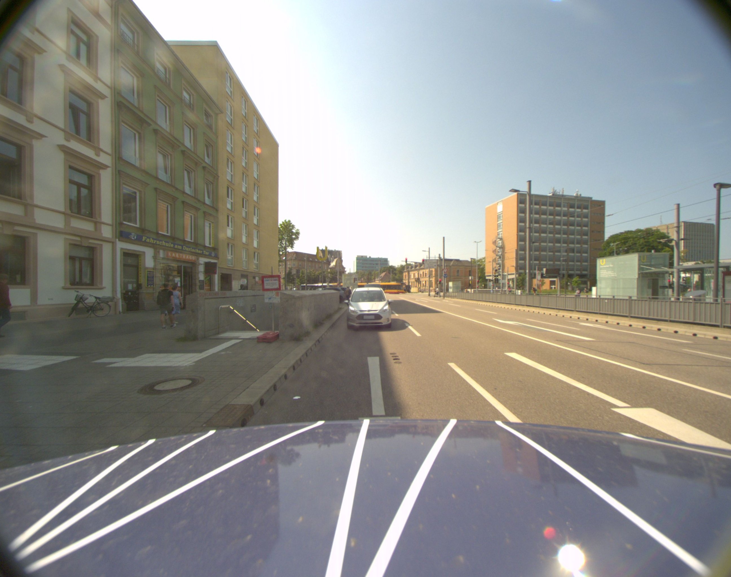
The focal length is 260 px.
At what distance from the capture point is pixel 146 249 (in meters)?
15.4

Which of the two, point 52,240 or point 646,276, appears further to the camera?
point 646,276

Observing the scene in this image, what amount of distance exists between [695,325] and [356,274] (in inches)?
1618

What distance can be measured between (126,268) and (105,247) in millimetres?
1739

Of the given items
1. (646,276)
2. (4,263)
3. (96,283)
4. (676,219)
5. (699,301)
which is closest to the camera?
(699,301)

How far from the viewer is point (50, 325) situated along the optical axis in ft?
33.3

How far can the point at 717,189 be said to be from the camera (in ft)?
27.6

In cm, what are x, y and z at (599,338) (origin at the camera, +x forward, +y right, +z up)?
(812, 736, -150)

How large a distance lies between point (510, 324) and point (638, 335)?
3.85 meters

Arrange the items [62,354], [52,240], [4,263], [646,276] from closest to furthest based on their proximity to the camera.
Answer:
[62,354] < [4,263] < [52,240] < [646,276]

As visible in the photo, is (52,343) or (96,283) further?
(96,283)

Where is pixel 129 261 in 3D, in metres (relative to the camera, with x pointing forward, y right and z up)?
(14.48, -13.40, 1.71)

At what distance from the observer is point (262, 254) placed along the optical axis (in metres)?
31.9

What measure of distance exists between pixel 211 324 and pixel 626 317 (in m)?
16.8

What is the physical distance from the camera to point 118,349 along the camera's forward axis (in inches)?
267

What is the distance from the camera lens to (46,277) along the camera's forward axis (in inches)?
415

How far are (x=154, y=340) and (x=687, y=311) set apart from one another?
17960 mm

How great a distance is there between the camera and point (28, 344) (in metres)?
7.09

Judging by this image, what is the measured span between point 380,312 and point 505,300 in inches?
610

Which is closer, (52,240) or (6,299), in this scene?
(6,299)

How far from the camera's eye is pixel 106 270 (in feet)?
42.5

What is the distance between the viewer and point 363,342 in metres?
7.88

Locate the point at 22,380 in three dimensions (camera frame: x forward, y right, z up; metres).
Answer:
(4.59, -6.17, -1.59)
